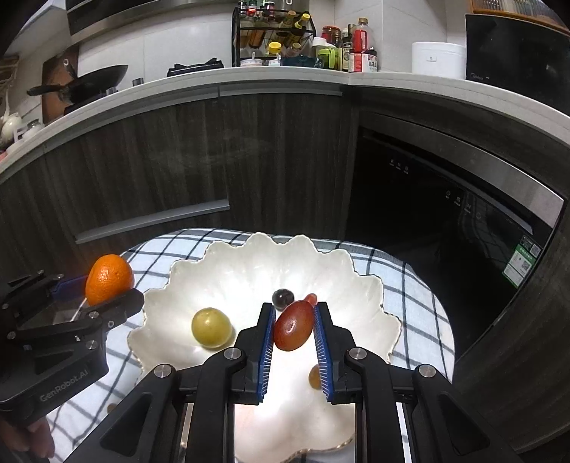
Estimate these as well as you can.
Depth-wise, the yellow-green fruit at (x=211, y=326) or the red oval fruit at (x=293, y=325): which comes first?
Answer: red oval fruit
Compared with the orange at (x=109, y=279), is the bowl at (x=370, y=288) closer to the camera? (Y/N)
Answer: N
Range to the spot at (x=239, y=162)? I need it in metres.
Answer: 0.650
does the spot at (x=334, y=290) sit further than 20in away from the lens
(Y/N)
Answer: N
